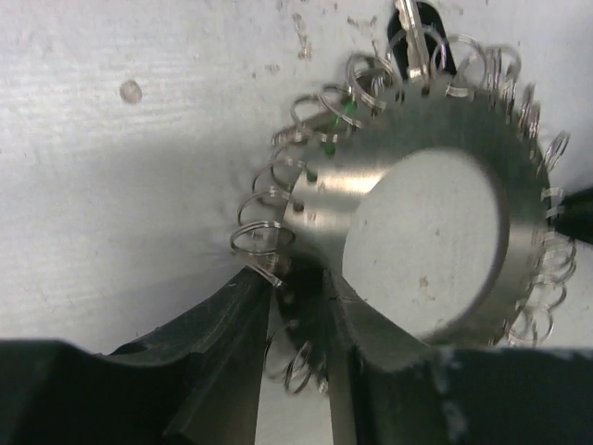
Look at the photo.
The camera is separated from point column 220, row 104 by 138 millimeters.
Of point column 493, row 113 and point column 437, row 400, the more distant from the viewpoint is point column 493, row 113.
Measured point to point, point column 220, row 104 and point column 282, row 105 are 22 millimeters apart.
